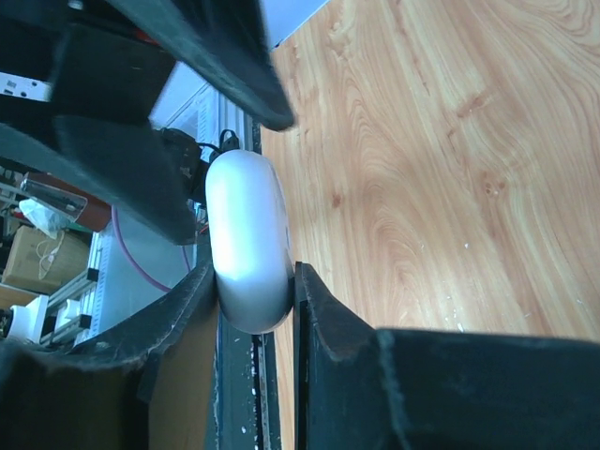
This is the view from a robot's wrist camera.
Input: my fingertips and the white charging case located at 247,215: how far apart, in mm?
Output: 29 millimeters.
